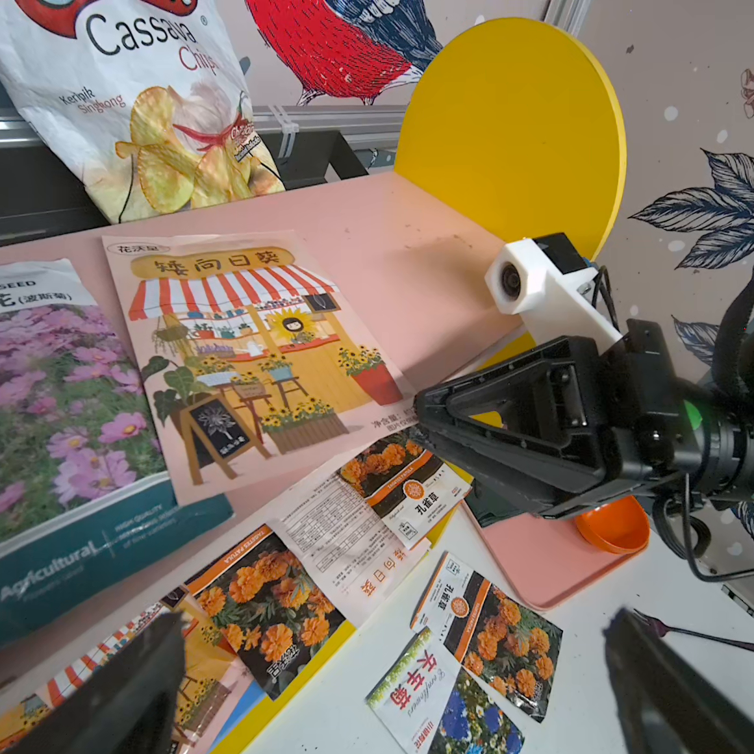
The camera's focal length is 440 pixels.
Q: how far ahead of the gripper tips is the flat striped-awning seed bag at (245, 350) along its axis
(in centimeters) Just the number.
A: 13.1
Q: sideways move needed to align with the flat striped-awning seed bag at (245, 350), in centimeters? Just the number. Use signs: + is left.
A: +7.2
